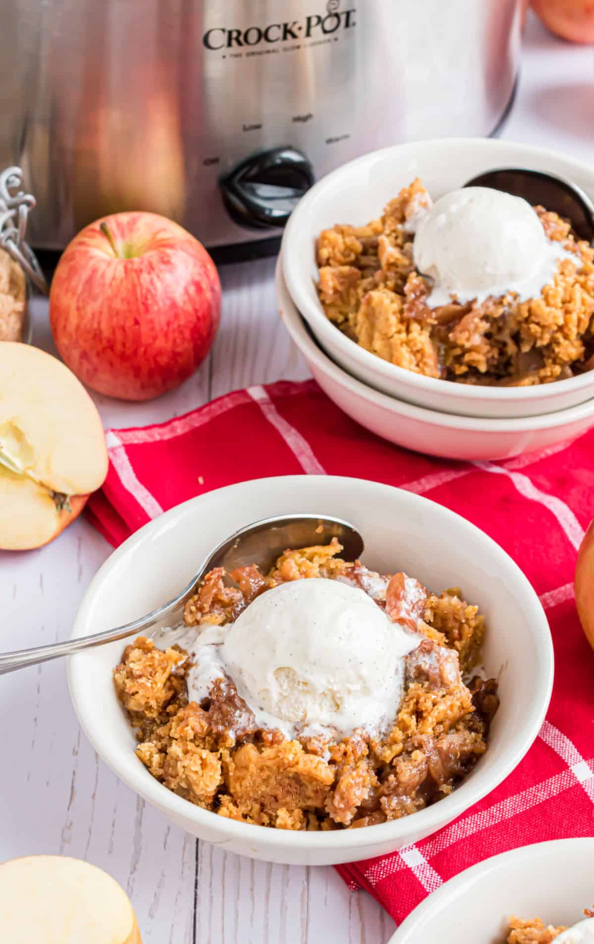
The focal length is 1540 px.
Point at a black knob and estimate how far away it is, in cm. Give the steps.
Location: (266, 187)
Opposite edges: (228, 213), (307, 159)
Span in pixels = √((307 - 228)² + (213 - 159)²) = 96 px
Real span ≈ 4.1 cm
Depth = focal length · real span / span in pixels = 1540 · 4.1 / 96 = 65.8 cm
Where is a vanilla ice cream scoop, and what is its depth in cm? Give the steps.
Location: (314, 659)
Opposite edges: (198, 653), (402, 664)
Span in pixels = √((402 - 198)² + (664 - 653)²) = 204 px
Real span ≈ 6.7 cm
Depth = focal length · real span / span in pixels = 1540 · 6.7 / 204 = 50.6 cm
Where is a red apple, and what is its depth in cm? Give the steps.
Location: (134, 305)
Opposite edges: (126, 399), (142, 212)
Span in pixels = √((142 - 126)² + (399 - 212)²) = 188 px
Real span ≈ 7.9 cm
Depth = focal length · real span / span in pixels = 1540 · 7.9 / 188 = 64.7 cm
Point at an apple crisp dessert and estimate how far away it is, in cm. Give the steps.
Location: (303, 751)
Opposite edges: (127, 715), (496, 692)
Span in pixels = √((496 - 127)² + (715 - 692)²) = 370 px
Real span ≈ 12.1 cm
Depth = focal length · real span / span in pixels = 1540 · 12.1 / 370 = 50.4 cm
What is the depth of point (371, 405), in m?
0.608
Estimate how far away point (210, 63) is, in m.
0.622
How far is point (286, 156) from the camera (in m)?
0.663
